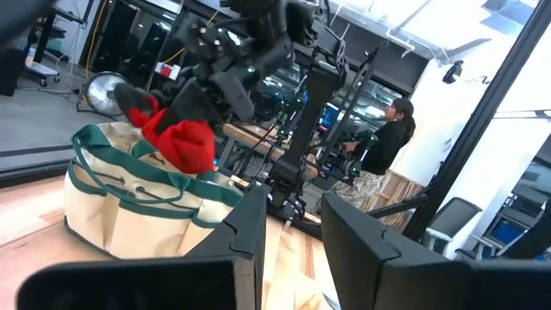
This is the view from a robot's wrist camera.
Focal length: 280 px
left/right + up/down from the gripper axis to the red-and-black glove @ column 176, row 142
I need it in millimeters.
131 millimeters to the left, 42 millimeters down.
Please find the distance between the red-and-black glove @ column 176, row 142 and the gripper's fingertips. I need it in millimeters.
263 millimeters.
